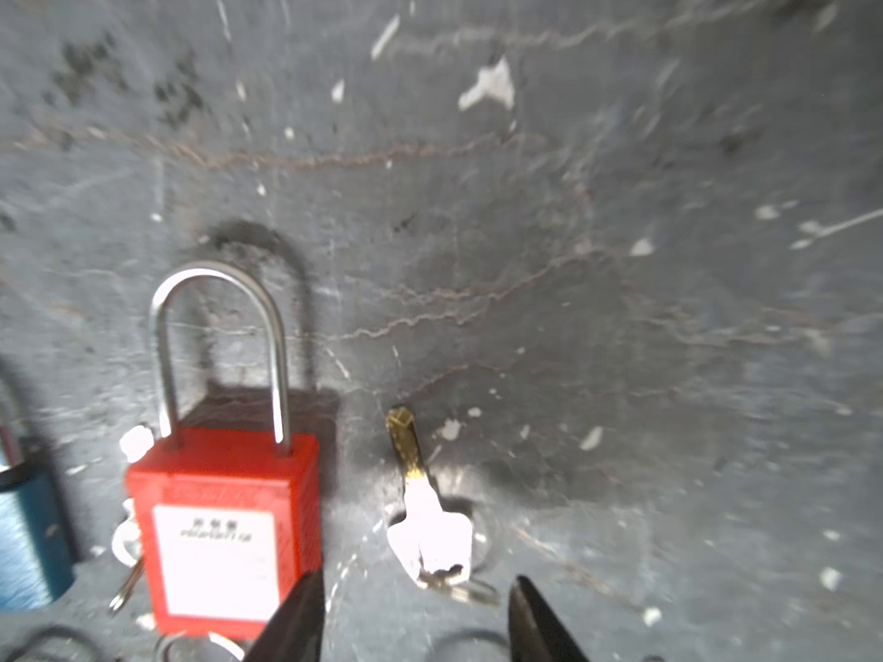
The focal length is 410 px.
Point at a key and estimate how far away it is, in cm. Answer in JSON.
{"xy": [430, 540], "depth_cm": 11.7}
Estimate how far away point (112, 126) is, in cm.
8.7
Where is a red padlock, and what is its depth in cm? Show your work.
Location: (224, 490)
Opposite edges: (214, 261), (227, 636)
Size in the image = √((227 - 214)² + (636 - 261)²) = 375 px
Real size ≈ 8.6 cm
Depth = focal length · real size / size in the image = 410 · 8.6 / 375 = 9.4 cm
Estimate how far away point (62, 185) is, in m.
0.09
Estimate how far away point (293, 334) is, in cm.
10.0
